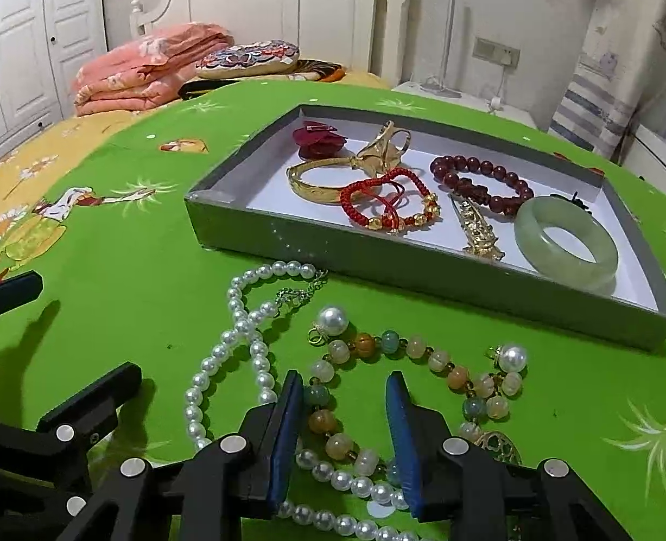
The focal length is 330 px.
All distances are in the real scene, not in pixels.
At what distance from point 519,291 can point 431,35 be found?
51.77 inches

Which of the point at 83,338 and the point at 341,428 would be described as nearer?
the point at 341,428

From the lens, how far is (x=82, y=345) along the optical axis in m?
0.139

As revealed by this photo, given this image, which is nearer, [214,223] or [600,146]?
[214,223]

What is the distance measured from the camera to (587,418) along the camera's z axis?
0.361ft

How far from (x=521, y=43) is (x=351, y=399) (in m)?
1.378

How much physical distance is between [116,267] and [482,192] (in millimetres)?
240

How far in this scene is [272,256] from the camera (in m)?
0.176

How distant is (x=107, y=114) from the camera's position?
109.3 centimetres

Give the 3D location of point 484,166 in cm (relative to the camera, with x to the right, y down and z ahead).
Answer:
(12.4, -8.9, 24.8)

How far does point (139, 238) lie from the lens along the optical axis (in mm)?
198

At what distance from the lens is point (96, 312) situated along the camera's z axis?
0.155m

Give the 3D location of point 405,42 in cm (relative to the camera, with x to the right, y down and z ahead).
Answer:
(27.5, -91.6, 108.6)

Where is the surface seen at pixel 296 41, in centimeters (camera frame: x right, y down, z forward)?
(-16.5, -100.5, 120.9)

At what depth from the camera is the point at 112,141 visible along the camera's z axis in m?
0.331

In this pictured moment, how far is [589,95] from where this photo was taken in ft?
2.187

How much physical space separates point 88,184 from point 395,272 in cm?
30.9

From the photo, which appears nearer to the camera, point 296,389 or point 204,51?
point 296,389

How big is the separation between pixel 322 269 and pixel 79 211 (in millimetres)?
230

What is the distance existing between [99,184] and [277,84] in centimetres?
32.7

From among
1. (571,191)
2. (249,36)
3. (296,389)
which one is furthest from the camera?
(249,36)

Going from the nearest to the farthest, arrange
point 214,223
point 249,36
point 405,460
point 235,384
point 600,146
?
point 405,460
point 235,384
point 214,223
point 600,146
point 249,36

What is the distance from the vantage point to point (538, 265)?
0.171m
